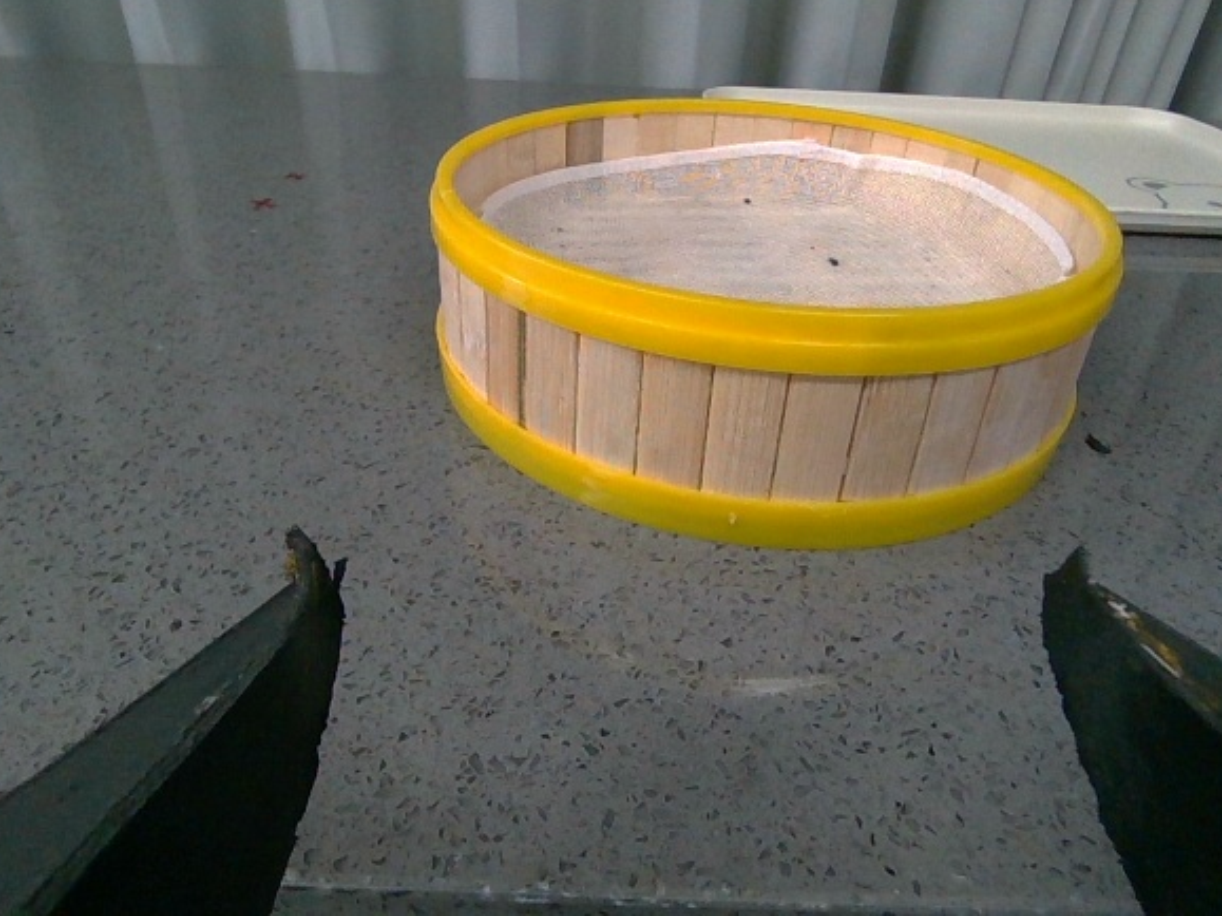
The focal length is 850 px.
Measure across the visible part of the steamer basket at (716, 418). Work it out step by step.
Physical span ~ 18.1 cm
Edges: (441, 295), (1084, 353)
Apparent span = sqrt((1084 - 441)**2 + (353 - 295)**2) = 646 px
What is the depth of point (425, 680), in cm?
18.2
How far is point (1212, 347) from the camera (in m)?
0.340
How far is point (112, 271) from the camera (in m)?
0.352
